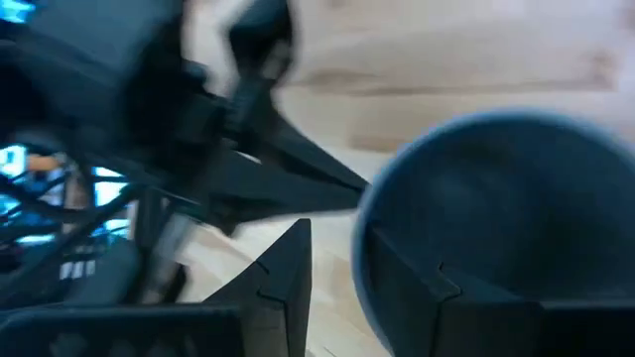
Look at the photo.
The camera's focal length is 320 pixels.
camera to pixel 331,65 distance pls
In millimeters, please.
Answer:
283 mm
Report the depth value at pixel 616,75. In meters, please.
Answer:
0.144 m
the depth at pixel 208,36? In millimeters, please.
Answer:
480 mm
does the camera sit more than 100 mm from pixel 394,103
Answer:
Yes
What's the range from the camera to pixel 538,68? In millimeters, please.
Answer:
167 mm
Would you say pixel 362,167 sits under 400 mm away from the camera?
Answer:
Yes
